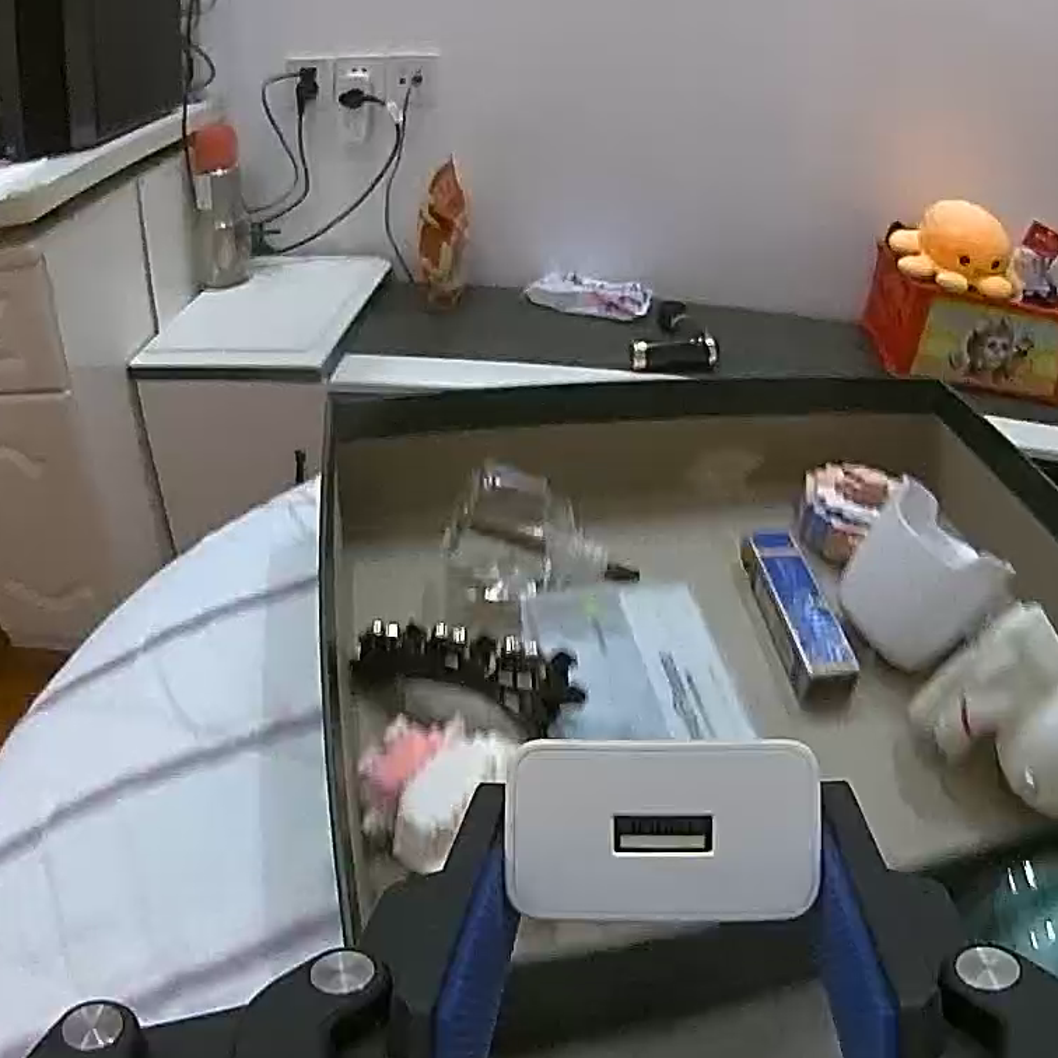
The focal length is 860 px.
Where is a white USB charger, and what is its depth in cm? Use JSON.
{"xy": [662, 833], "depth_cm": 9.8}
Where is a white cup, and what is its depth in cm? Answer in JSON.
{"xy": [914, 574], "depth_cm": 28.3}
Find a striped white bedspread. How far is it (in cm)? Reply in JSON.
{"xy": [144, 784], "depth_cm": 22.3}
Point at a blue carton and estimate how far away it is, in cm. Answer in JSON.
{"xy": [802, 616], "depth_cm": 29.7}
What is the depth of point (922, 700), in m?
0.265
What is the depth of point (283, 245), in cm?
124.5
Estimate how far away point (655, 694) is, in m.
0.238
